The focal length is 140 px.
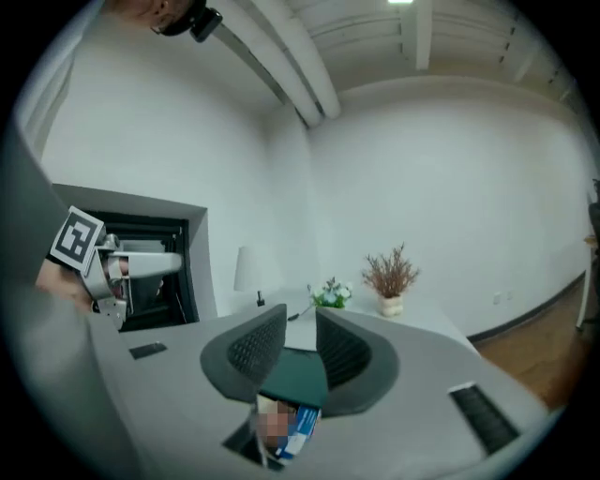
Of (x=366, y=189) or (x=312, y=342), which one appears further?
(x=366, y=189)

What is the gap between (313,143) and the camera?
1.297 meters

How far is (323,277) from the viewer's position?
1046 mm

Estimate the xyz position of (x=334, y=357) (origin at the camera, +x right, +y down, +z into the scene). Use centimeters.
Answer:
(2.1, 7.9, 7.4)

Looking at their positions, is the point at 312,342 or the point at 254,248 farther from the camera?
the point at 254,248

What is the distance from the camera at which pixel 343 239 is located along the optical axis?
1.172 m

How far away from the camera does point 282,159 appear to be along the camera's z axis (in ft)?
3.941

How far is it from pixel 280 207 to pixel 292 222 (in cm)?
17.8

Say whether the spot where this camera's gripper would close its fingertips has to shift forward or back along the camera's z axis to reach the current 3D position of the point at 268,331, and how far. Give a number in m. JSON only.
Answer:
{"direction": "back", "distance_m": 0.025}

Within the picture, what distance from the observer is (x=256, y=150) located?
1141 millimetres

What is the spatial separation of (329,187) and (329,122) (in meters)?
0.744

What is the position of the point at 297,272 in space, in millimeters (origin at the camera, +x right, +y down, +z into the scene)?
(-33, 279, 1095)

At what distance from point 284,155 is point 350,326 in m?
1.400

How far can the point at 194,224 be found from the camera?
742 millimetres

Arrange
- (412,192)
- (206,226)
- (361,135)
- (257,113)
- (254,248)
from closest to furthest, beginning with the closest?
(254,248) → (206,226) → (412,192) → (361,135) → (257,113)

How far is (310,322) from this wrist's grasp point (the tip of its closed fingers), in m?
0.562

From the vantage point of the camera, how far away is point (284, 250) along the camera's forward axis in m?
1.153

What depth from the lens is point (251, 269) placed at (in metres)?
0.491

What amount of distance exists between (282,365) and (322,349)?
10.56 inches

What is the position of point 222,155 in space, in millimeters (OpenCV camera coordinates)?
(-536, -557, 803)

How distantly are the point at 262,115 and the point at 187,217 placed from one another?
4.588ft

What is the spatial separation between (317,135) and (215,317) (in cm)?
175.1

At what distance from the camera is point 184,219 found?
2.489 feet

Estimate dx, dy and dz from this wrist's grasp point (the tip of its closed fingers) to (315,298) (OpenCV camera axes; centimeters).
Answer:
(6.0, 18.7, 41.5)

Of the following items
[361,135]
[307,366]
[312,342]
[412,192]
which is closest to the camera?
[307,366]

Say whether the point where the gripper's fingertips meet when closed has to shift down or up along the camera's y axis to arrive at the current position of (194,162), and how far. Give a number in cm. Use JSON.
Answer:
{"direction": "up", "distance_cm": 47.1}
